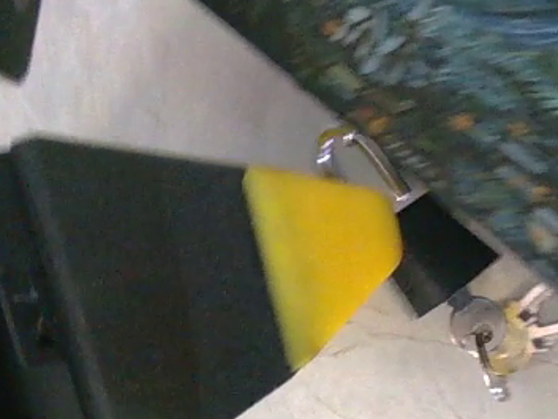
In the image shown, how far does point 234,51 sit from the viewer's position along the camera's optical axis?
24.3 cm

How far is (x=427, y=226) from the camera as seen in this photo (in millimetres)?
178

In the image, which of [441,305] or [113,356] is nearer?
[113,356]

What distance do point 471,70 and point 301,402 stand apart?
0.136 metres

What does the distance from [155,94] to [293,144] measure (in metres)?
0.071

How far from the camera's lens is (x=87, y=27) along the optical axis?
289 mm

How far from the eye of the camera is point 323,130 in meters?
0.218

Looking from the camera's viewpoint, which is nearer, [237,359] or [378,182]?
[237,359]

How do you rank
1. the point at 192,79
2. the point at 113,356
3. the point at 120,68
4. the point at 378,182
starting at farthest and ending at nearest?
the point at 120,68 → the point at 192,79 → the point at 378,182 → the point at 113,356

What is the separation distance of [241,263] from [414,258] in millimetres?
92

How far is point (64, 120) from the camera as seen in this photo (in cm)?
29.1

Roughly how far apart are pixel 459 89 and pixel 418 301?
8.4cm

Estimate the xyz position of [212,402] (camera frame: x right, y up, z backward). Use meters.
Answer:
(-0.011, -0.031, -0.099)

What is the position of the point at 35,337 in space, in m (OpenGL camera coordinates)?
(-0.039, -0.021, -0.101)

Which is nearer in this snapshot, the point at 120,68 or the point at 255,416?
the point at 255,416

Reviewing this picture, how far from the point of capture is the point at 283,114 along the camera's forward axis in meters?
0.228

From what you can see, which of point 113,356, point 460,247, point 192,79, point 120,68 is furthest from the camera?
point 120,68

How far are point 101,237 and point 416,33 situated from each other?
7.1cm

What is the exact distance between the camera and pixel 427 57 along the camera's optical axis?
0.121 meters

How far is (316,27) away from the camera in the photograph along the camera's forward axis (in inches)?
5.33

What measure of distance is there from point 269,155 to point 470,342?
98mm

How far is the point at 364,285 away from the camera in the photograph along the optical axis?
0.112 metres

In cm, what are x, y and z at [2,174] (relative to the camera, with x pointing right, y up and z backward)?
(-4.2, 0.5, -9.9)
